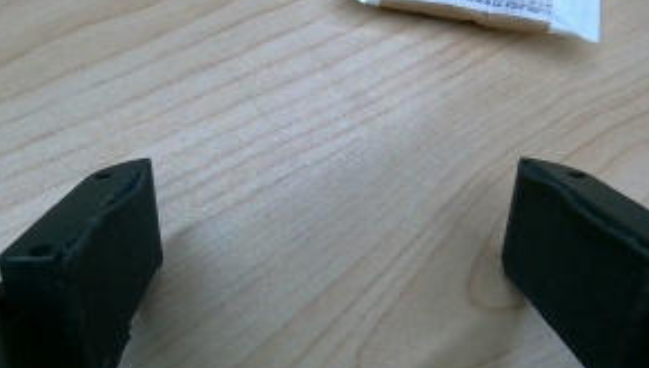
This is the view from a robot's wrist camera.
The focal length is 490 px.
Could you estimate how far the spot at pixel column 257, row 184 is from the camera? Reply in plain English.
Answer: 109mm or so.
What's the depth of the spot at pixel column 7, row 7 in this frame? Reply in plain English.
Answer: Somewhere near 129mm.
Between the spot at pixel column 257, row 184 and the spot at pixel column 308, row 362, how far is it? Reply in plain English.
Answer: Straight line: 40mm.
